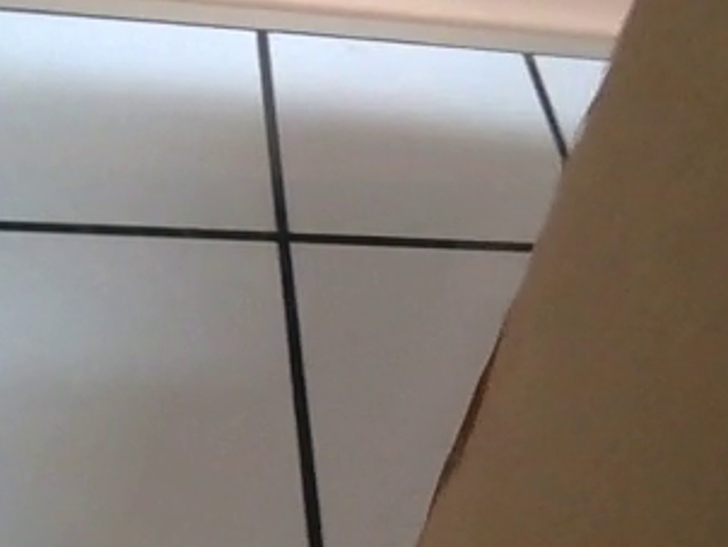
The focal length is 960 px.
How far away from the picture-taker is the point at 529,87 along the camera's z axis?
13.83 inches

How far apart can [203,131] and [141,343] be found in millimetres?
85

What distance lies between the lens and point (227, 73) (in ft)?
1.057

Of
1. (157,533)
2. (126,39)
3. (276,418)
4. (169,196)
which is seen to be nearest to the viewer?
(157,533)

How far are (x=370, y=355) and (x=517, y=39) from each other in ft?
0.551

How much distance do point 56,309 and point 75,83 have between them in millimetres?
92

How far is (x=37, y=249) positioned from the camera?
25.7cm

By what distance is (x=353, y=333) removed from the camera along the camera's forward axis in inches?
10.28

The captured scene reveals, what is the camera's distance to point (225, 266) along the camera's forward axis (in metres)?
0.267

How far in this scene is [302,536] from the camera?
0.716 ft

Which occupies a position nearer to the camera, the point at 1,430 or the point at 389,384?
the point at 1,430

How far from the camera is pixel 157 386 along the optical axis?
0.237 m

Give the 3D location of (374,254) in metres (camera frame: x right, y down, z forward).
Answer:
(0.003, -0.005, 0.282)

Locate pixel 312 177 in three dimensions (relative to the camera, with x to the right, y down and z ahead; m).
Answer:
(-0.016, -0.029, 0.298)

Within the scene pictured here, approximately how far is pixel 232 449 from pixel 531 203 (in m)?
0.134

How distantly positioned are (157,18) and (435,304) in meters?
0.148

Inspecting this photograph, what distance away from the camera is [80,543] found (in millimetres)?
206

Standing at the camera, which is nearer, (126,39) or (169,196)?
(169,196)

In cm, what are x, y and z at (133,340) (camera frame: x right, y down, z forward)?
(-6.0, 1.8, 24.4)

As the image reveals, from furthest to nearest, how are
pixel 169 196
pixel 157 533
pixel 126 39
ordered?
pixel 126 39 > pixel 169 196 > pixel 157 533

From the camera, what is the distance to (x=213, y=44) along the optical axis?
331 millimetres

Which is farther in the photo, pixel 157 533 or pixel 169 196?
pixel 169 196

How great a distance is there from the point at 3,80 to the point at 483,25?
7.02 inches
